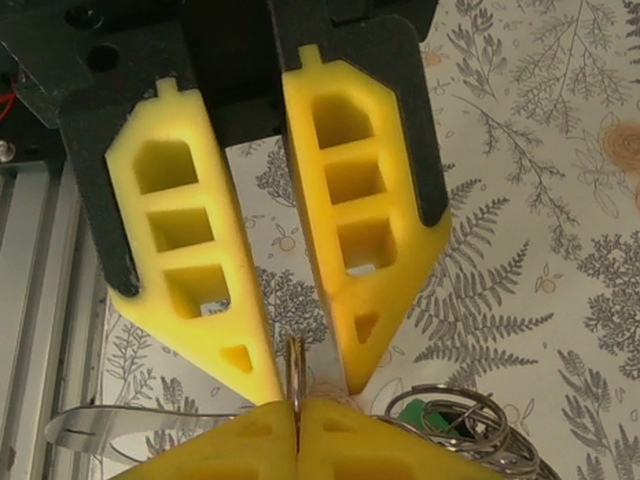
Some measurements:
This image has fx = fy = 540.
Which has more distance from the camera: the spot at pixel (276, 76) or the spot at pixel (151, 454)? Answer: the spot at pixel (151, 454)
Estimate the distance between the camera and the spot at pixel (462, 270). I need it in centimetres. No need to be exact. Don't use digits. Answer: thirty centimetres
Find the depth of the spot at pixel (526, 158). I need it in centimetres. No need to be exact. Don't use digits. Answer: thirty-three centimetres
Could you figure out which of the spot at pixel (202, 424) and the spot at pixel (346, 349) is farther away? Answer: the spot at pixel (202, 424)
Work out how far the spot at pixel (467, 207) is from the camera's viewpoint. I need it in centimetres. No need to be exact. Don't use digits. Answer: thirty-two centimetres
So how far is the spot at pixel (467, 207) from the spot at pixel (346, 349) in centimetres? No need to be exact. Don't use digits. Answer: twenty-four centimetres
